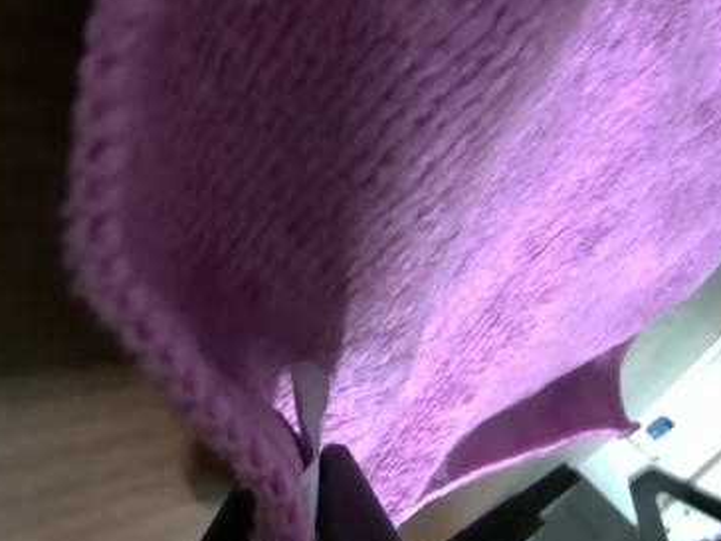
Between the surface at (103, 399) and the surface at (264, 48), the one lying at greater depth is the surface at (103, 399).
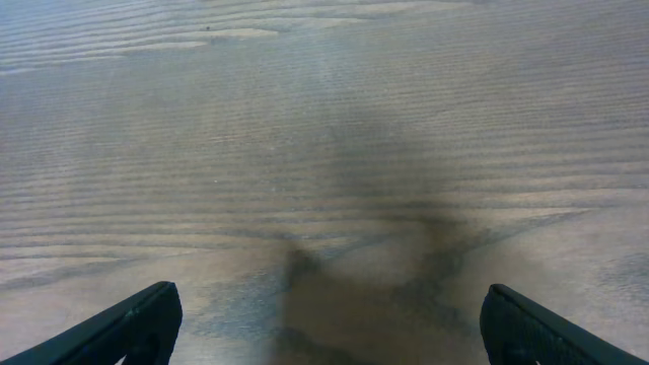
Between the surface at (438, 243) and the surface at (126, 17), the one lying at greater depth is the surface at (126, 17).
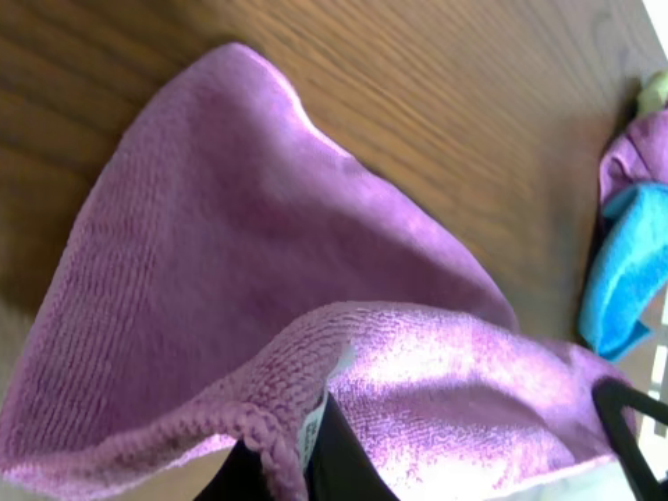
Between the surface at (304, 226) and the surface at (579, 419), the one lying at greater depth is the surface at (579, 419).
